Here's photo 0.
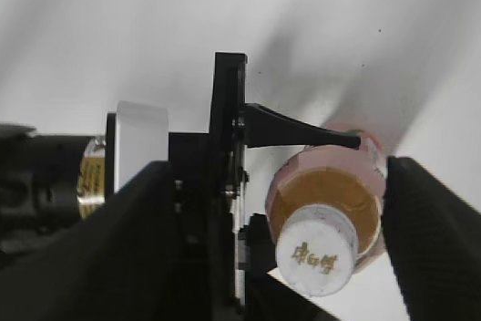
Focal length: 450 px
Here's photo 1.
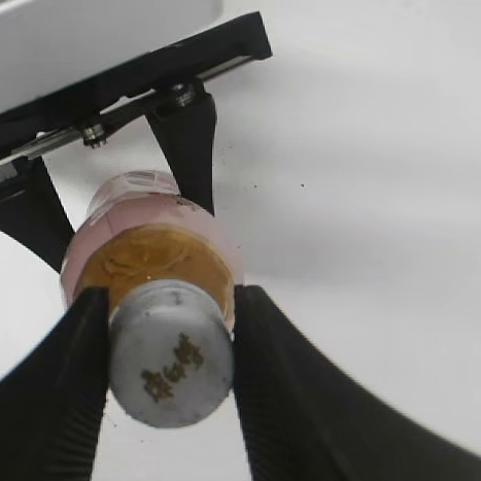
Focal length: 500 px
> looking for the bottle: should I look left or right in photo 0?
right
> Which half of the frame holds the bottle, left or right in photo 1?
left
